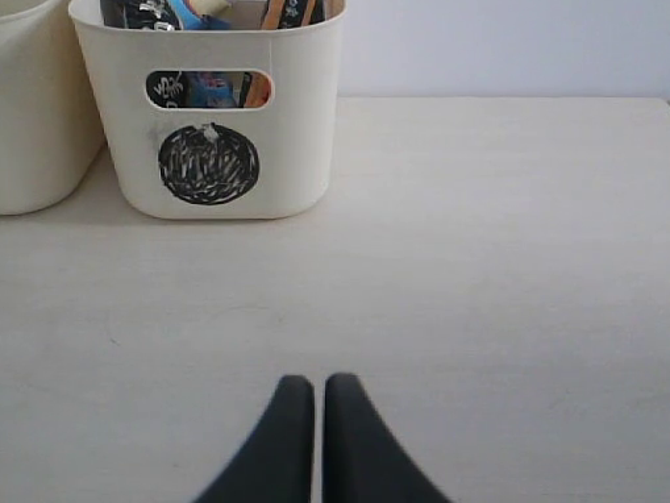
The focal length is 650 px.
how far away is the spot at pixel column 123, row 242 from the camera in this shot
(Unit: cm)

45.3 centimeters.

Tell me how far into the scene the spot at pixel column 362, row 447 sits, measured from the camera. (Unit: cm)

The spot at pixel column 362, row 447 sits about 8.9 centimeters away.

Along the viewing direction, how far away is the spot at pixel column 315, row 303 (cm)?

40.4 centimeters, roughly.

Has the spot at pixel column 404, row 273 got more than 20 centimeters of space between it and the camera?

yes

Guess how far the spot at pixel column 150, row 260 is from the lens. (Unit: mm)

437 millimeters, roughly.

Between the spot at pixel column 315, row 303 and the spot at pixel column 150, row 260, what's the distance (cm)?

Looks like 12.0 centimeters.

